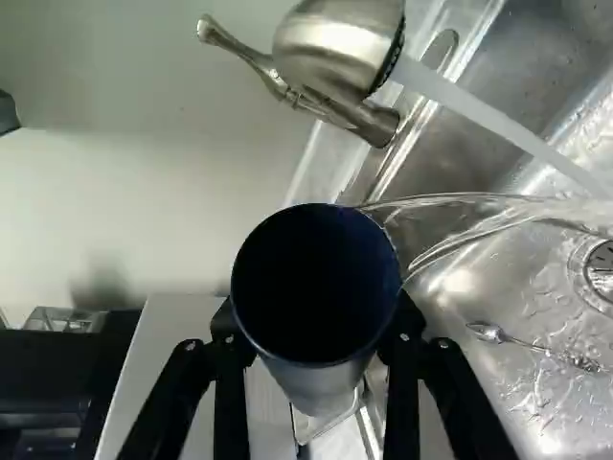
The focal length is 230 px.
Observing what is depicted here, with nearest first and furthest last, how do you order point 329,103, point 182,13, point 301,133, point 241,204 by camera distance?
1. point 329,103
2. point 182,13
3. point 301,133
4. point 241,204

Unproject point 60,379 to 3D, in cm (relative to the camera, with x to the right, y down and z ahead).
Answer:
(-42.3, 23.2, 36.6)

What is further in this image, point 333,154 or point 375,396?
point 333,154

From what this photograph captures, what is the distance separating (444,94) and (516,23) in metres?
0.252

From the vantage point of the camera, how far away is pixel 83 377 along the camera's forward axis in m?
0.377

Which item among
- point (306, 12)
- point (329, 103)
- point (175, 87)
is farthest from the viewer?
point (175, 87)

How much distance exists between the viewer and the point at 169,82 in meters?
0.336

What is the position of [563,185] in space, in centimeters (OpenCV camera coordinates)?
(35.3, -7.7, 31.6)

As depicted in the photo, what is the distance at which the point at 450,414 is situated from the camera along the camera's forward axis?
0.098m

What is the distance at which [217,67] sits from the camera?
338mm

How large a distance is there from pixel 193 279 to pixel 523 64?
0.731 metres

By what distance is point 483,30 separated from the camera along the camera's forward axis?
0.803ft

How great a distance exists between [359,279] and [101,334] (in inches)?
21.61

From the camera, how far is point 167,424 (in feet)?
0.287

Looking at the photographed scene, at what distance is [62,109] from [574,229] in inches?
29.46

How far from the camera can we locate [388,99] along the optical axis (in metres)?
0.367

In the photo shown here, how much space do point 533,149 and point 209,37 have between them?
0.284 m

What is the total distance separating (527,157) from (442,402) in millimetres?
399

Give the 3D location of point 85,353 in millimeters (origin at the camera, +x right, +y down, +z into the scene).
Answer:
(-411, 204, 401)

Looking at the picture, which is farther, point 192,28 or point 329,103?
point 192,28

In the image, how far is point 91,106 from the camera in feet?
1.089

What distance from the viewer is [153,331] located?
1.465 ft

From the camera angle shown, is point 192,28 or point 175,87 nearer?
point 192,28
